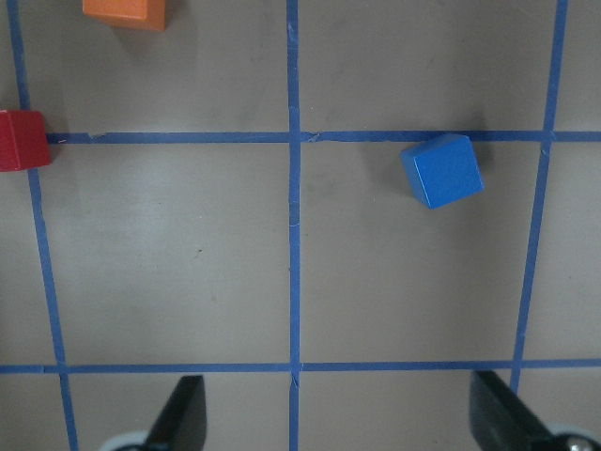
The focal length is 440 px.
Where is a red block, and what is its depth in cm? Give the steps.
Pixel: (23, 146)
Opposite edges: (25, 111), (25, 168)
Apparent size = 168 - 111 = 57 px
Actual size ≈ 5.0 cm
Depth = focal length * actual size / apparent size = 440 * 5.0 / 57 = 38.6 cm
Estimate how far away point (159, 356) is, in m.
0.460
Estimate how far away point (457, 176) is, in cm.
36.5
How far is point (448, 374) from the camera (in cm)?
47.0
